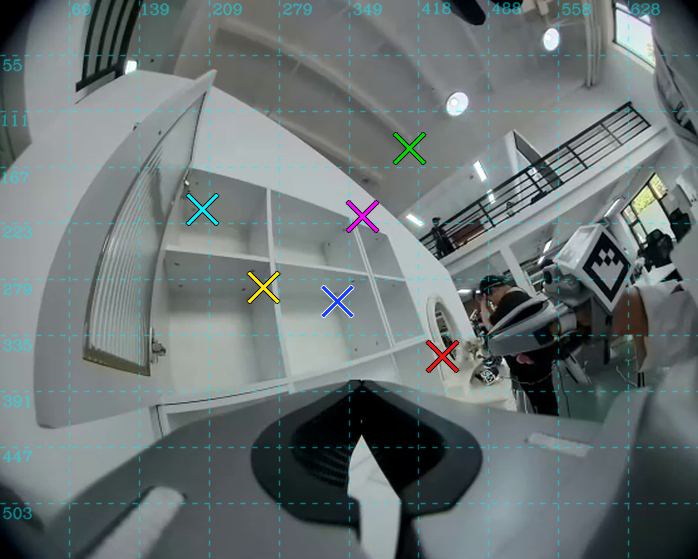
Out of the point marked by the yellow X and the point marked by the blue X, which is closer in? the point marked by the yellow X
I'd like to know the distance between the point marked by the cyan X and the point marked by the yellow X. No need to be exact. 0.4 m
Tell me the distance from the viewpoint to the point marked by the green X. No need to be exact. 4.5 m
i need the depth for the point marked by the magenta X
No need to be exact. 1.6 m
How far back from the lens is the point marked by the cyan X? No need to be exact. 0.6 m
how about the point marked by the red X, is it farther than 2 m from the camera no
